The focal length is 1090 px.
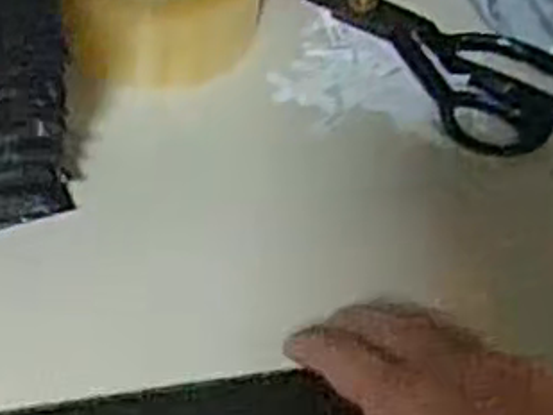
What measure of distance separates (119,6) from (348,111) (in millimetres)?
136

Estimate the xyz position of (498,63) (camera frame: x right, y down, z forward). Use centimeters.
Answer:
(11.7, -7.7, 61.9)

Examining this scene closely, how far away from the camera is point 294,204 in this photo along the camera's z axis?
1.840 ft

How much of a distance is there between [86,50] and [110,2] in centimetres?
2.9

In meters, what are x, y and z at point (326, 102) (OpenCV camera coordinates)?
(0.026, -0.057, 0.609)

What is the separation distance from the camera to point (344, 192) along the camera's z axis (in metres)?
0.558

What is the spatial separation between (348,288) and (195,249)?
0.260ft

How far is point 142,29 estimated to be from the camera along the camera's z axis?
59.2cm

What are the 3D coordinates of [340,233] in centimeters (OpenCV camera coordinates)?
(3.1, 1.3, 55.8)

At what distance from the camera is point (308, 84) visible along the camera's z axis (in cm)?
62.0

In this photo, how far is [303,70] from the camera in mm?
627

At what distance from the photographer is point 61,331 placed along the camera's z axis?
0.558 metres

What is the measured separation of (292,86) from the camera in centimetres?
61.4

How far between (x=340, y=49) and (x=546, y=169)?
0.133m

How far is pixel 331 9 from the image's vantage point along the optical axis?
65.6 centimetres

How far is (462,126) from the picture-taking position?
0.601 metres
